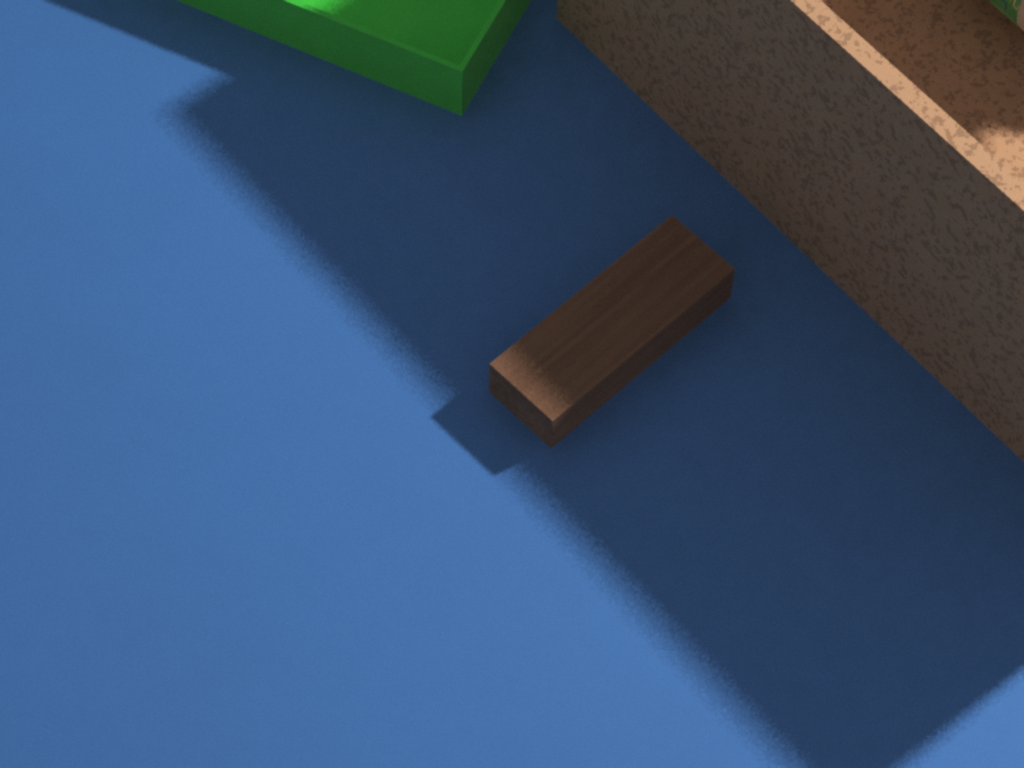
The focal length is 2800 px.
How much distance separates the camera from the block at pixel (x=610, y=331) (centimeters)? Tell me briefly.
95.6 centimeters or so.
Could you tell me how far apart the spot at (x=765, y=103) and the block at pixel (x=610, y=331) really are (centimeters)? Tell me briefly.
Looks like 9.4 centimeters.
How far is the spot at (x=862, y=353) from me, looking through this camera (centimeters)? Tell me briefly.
Roughly 97.5 centimeters.
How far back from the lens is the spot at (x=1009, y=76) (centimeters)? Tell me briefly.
Around 103.3 centimeters.
